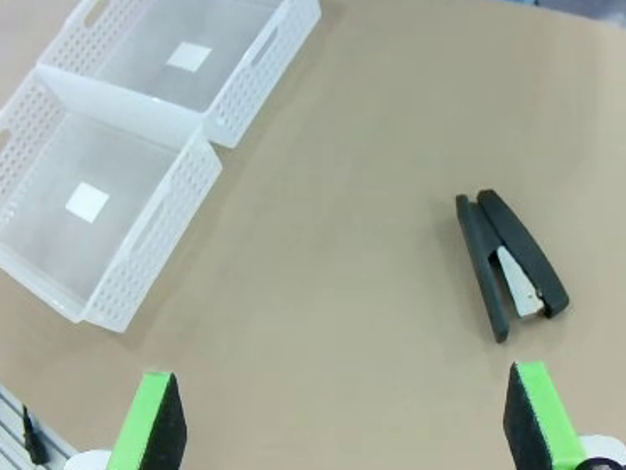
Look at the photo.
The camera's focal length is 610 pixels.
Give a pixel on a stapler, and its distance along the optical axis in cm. (507,263), 45.6cm
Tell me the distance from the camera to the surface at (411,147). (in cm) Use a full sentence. The distance from the camera to the surface at (411,147) is 55.2cm.
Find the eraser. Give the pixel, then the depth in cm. The camera can't see the eraser from here.
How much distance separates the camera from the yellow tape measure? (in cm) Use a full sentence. No yellow tape measure in view, so I can't say.
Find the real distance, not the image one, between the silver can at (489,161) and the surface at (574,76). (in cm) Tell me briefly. I can't find the silver can in this picture.
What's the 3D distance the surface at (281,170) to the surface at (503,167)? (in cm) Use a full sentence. The surface at (281,170) and the surface at (503,167) sit about 20.9cm from each other.
